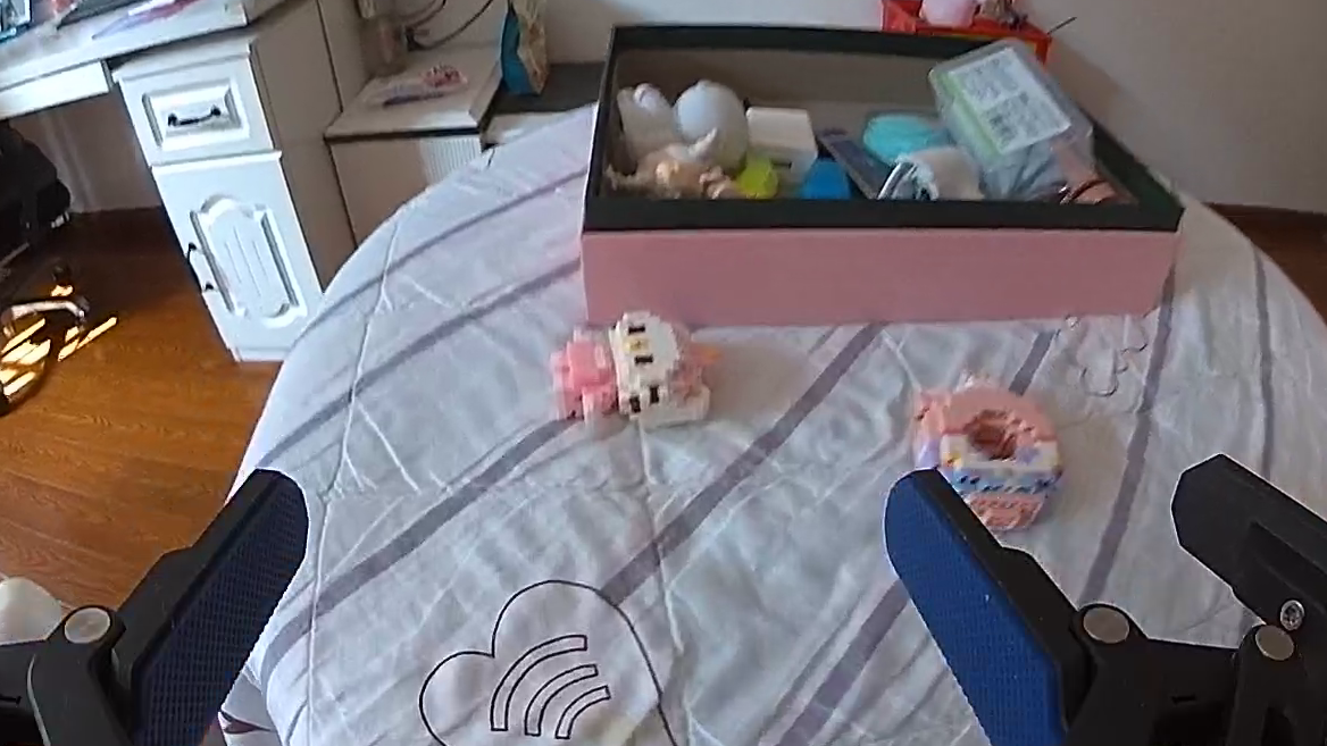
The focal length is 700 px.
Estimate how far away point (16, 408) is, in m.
1.221
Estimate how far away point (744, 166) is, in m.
0.358
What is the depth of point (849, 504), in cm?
20.3
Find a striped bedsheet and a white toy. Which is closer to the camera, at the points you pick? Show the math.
Striped bedsheet: pixel (616, 712), depth ≈ 15.4 cm
White toy: pixel (710, 108), depth ≈ 34.0 cm
Depths: 15.4 < 34.0
Answer: striped bedsheet
